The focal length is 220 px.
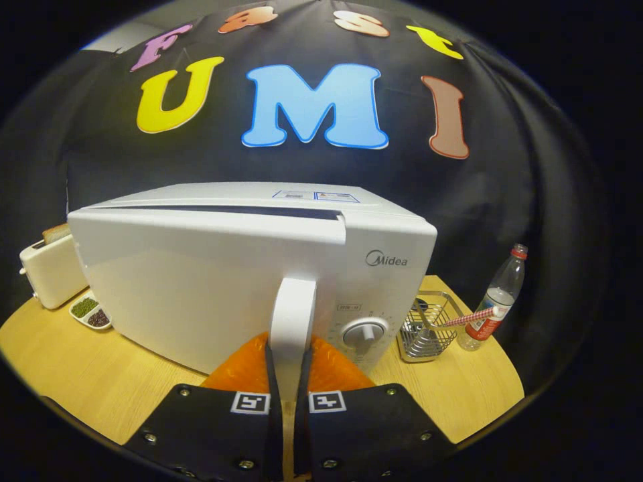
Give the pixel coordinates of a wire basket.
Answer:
(426,327)

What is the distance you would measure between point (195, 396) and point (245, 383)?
0.03 metres

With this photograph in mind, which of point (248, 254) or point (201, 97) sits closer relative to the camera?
point (248, 254)

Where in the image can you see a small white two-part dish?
(92,316)

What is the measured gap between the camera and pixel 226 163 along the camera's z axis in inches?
19.01

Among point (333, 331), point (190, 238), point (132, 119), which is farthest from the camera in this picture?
point (132, 119)

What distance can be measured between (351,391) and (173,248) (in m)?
0.15

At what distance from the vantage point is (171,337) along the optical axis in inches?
6.77

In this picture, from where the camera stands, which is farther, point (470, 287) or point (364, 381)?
point (470, 287)

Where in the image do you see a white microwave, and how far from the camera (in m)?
(377, 254), 0.143 m

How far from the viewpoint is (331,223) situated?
14.0cm

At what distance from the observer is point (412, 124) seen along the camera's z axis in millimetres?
435

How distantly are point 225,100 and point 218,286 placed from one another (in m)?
0.57

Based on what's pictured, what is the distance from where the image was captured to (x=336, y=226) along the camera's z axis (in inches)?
5.40

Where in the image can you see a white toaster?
(51, 268)

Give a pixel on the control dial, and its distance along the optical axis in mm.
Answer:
[365, 333], 161 mm

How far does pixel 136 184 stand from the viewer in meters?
0.46

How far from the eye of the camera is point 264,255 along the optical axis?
0.435 feet

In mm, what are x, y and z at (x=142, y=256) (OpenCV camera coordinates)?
(-147, 13, 137)

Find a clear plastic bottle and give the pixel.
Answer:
[497, 298]

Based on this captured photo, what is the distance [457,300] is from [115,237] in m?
0.61

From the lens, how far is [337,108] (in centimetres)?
42.9

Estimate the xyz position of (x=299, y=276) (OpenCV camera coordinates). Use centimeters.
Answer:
(-1.4, 2.6, 13.8)
